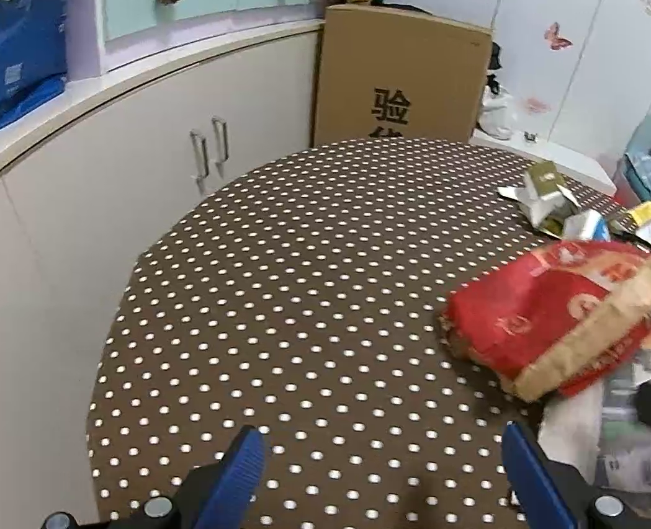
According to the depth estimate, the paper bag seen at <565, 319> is 0.148 metres from the camera.
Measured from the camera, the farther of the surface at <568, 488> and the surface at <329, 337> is the surface at <329, 337>.
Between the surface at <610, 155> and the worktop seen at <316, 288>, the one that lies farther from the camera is the surface at <610, 155>.
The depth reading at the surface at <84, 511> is 0.456 metres.
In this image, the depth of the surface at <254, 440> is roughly 0.105 metres.
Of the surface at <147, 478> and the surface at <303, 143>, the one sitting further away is the surface at <303, 143>.
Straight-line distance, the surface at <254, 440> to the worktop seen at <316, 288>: 0.130 metres.
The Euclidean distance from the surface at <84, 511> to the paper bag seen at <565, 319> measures 0.725 metres.
